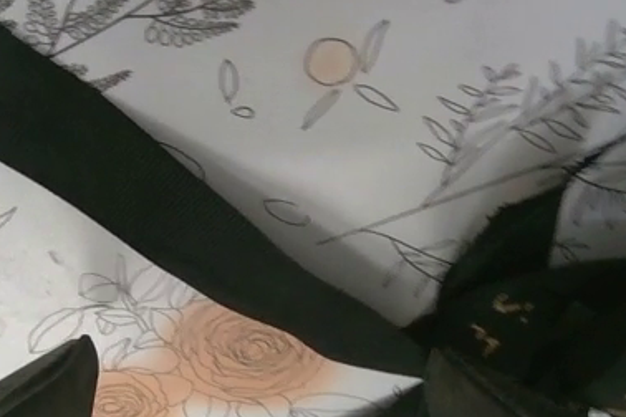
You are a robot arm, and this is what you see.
Query: How should I move, left or right, to get my gripper in line with the ribbon @ (x=65, y=159)?
Result: left
Query: Please tell me the depth of the ribbon @ (x=65, y=159) as seen from the camera. Use m.
Result: 0.127
